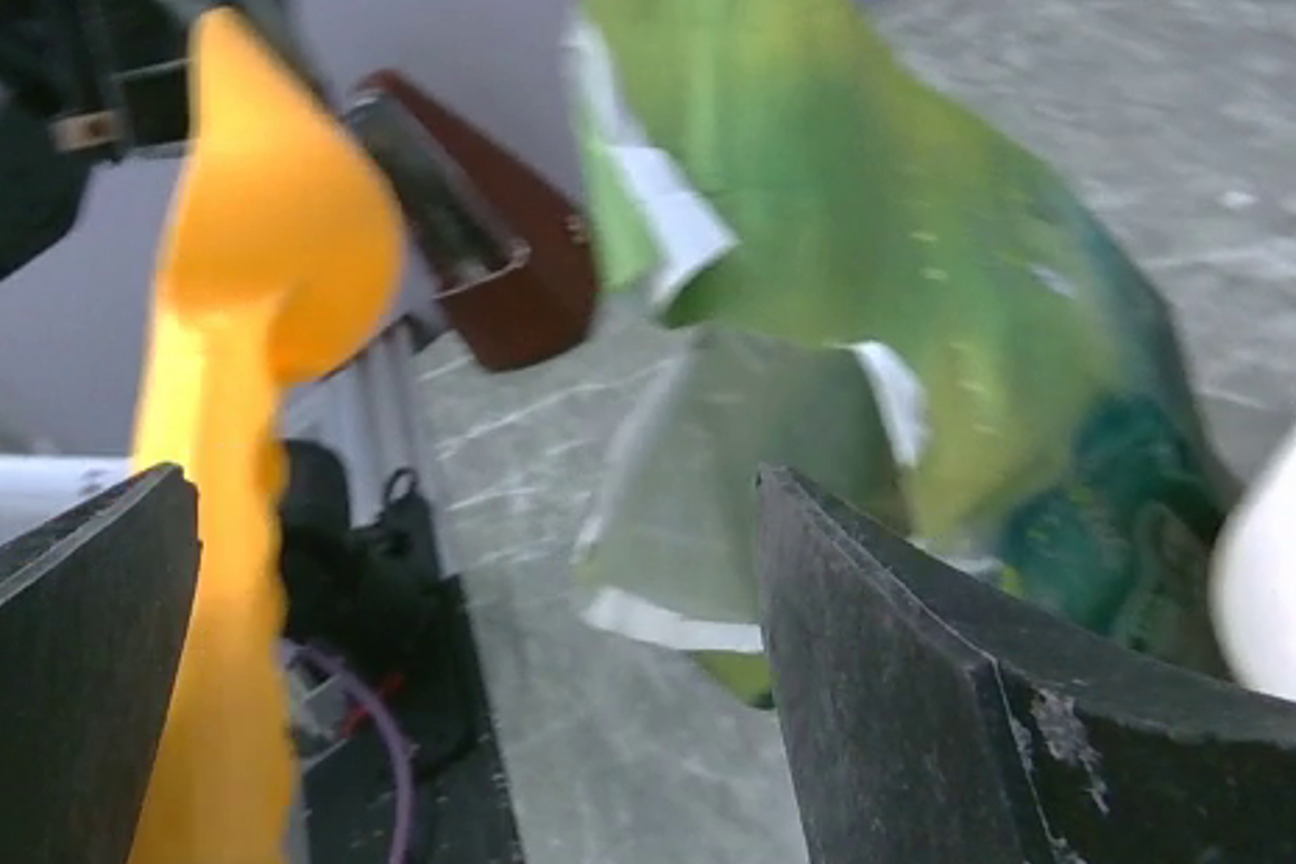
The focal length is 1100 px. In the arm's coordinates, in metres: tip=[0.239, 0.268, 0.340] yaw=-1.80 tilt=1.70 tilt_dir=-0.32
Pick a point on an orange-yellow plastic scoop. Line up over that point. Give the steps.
Orange-yellow plastic scoop: at (282, 241)
Where the gripper would land: below the picture
Offset right in the picture ~ -0.037 m
Offset up in the picture ~ 0.072 m
Picture right, in the arm's axes = (cos(yaw), sin(yaw)) = (cos(-1.80), sin(-1.80)) = (-0.227, -0.974)
Picture up, in the arm's axes = (-sin(yaw), cos(yaw)) = (0.974, -0.227)
Move = offset right * picture right + offset up * picture up = -0.037 * (-0.227, -0.974) + 0.072 * (0.974, -0.227) = (0.079, 0.020) m
New position = tip + move = (0.239, 0.268) + (0.079, 0.020) = (0.318, 0.288) m
Length of the move = sqrt(0.079**2 + 0.020**2) = 0.081 m
Already lined up (within 0.02 m)? 0.081 >= 0.02, so no
